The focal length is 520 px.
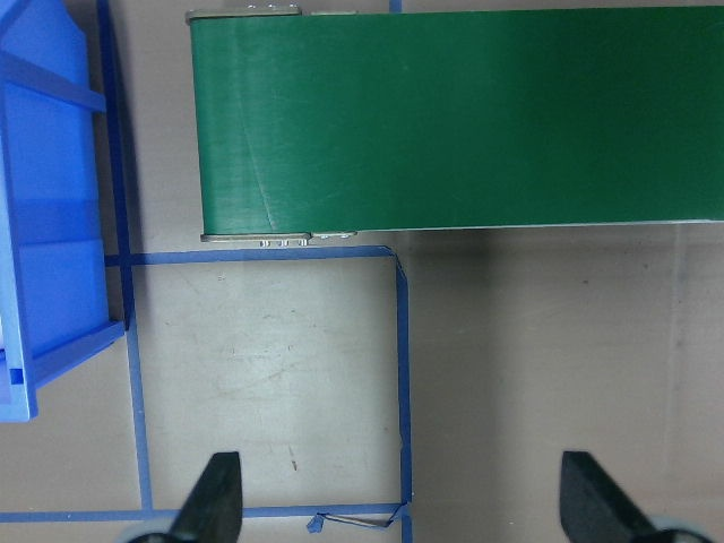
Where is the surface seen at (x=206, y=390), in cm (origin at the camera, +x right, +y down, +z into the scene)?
(-14.3, 10.6, 47.2)

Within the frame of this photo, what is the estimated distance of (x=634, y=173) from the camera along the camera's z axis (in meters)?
0.380

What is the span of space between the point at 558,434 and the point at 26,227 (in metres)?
0.456

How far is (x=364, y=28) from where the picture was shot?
14.43 inches

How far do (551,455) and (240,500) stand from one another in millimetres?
406

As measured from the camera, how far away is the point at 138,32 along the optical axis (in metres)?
0.432

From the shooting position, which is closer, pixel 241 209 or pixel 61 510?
pixel 241 209

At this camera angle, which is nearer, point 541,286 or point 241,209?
point 241,209

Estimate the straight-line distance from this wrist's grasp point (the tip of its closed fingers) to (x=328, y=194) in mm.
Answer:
252

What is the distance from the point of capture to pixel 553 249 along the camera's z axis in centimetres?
45.6

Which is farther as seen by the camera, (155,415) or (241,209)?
(155,415)

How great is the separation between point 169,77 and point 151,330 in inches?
8.57

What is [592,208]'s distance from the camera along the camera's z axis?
38.2cm

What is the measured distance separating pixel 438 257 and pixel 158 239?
0.243 m

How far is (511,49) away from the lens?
36.9 cm

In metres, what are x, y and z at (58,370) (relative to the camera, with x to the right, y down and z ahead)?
(-0.213, 0.067, 0.363)

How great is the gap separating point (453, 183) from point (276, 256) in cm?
16.8

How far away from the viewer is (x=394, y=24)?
14.42 inches

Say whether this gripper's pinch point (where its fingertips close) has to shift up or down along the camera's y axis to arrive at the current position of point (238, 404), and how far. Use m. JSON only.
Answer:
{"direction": "down", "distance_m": 0.061}

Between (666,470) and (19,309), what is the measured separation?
0.541 meters

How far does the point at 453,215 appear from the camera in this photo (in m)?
0.382

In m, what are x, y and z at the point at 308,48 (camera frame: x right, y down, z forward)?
(-0.040, -0.158, 0.368)

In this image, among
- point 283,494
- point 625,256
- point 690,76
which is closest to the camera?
point 690,76

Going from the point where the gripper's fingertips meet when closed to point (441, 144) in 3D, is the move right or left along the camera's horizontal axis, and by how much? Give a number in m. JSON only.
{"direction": "right", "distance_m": 0.043}

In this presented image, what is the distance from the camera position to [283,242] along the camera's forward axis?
392 millimetres

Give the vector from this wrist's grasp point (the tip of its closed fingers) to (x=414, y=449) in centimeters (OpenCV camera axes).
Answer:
(3.3, 10.3, 31.9)

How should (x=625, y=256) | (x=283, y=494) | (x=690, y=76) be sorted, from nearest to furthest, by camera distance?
1. (x=690, y=76)
2. (x=625, y=256)
3. (x=283, y=494)
